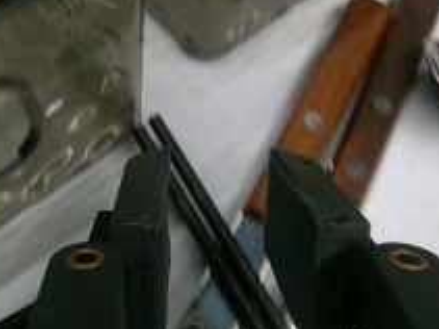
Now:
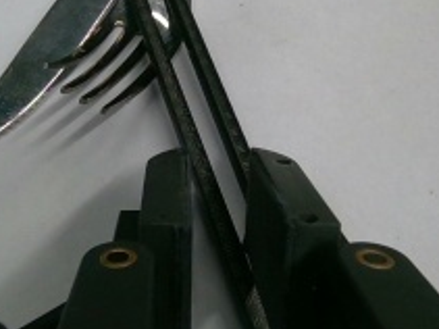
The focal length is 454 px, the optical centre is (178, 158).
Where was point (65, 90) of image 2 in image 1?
out of view
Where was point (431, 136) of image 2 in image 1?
out of view
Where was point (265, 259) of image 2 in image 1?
on the gripper
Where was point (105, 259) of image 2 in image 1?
on the gripper
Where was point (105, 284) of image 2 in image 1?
on the gripper
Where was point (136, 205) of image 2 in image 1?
on the gripper
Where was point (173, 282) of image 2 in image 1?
on the gripper
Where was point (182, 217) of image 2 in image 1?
on the gripper
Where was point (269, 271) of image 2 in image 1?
on the gripper
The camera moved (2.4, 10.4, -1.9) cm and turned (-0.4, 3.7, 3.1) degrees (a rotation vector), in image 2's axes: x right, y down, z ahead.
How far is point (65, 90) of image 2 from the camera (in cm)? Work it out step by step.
Match in image 1: out of view, so can't triangulate
Estimated depth: about 12.6 cm
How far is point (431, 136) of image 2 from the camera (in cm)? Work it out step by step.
Match in image 1: out of view, so can't triangulate
Estimated depth: about 13.7 cm
